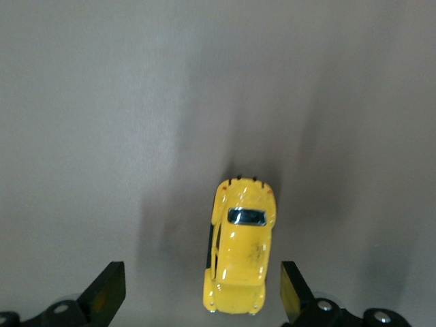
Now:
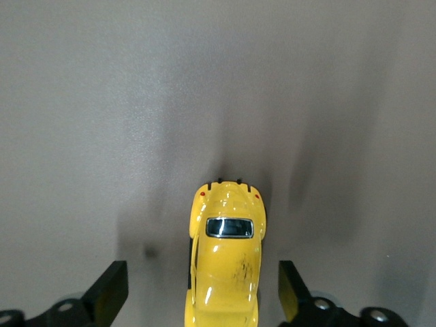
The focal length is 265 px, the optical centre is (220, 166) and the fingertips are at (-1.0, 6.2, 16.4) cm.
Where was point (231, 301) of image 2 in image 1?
[245, 276]
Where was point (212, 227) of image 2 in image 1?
[231, 216]
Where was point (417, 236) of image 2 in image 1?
[402, 228]
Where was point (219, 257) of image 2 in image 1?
[236, 240]
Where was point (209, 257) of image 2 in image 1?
[229, 239]
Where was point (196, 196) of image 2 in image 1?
[218, 190]
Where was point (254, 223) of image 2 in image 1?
[266, 214]
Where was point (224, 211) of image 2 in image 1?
[241, 203]
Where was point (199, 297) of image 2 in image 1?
[219, 272]
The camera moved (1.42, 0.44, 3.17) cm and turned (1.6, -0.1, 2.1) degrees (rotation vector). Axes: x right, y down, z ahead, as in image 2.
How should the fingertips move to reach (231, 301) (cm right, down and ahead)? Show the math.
Same point in image 1: (245, 276)
Lens distortion: small
With the camera's turn undone = (245, 276) rotated by (-1.6, 0.1, -2.1) degrees = (250, 284)
Shift in x = 250 - 231 = 19 px
Pixels from centre = 250 - 220 = 30 px
Depth = (focal length × move right - pixels from centre × move ahead) / shift = (265 × 1.42 - 30 × 3.17) / 19 = (376.3 - 95.1) / 19 = 281.2 / 19 = 14.8 cm
Right of the camera = (x - centre x) × depth / focal length = (231 - 220) × 14.8 / 265 = 0.6 cm
Down from the camera = (y - centre y) × depth / focal length = (301 - 166) × 14.8 / 265 = 7.5 cm
From the fingertips = (right, down, depth) - fingertips = (0.6, 7.5, 14.8) - (-1.0, 6.2, 16.4) = (1.6, 1.3, -1.6) cm
Between the fingers? maybe
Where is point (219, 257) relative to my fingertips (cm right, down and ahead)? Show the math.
Same point in image 1: (236, 240)
Lens distortion: small, but the shift is too small to rely on once the turn is undone
Depth ≈ 14.6 cm
Right of the camera = (x - centre x) × depth / focal length = (219 - 220) × 14.6 / 265 = -0.1 cm
Down from the camera = (y - centre y) × depth / focal length = (257 - 166) × 14.6 / 265 = 5.0 cm
From the fingertips = (right, down, depth) - fingertips = (-0.1, 5.0, 14.6) - (-1.0, 6.2, 16.4) = (0.9, -1.2, -1.8) cm
Between the fingers? maybe
